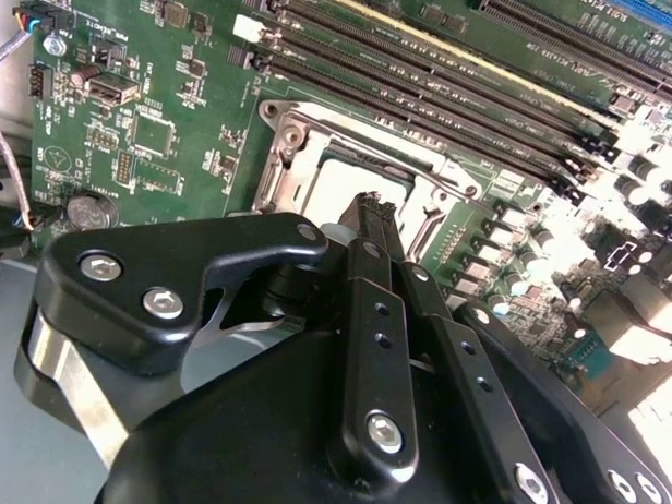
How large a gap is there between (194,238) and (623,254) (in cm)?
18.9

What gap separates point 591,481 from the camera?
0.080 meters

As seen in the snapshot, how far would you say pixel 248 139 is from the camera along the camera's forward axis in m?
0.186

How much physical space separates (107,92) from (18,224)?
3.10 inches

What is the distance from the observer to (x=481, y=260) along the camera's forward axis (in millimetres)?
208

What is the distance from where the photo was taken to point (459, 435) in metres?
0.076

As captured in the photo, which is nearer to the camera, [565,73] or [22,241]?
[565,73]

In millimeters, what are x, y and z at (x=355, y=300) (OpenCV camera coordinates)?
(4, 10, 92)

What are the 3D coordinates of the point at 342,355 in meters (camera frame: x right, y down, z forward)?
(0.001, 0.019, 0.080)

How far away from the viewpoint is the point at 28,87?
192 mm

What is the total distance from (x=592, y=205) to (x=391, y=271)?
0.340ft

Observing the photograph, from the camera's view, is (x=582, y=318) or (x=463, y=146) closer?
(x=463, y=146)

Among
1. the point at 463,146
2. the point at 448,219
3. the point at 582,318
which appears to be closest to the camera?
the point at 463,146

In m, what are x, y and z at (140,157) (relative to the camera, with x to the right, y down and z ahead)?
(-0.088, -0.043, 0.193)

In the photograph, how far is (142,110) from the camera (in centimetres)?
18.2

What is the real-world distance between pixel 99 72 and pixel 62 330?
0.138 m

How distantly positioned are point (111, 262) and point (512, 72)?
15.8 cm

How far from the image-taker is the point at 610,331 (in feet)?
0.673

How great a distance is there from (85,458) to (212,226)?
0.124 metres

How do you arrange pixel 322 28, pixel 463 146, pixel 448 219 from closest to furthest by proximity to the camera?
pixel 322 28, pixel 463 146, pixel 448 219

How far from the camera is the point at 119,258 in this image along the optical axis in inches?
2.98

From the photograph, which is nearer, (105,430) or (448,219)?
(105,430)

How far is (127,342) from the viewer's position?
67 millimetres
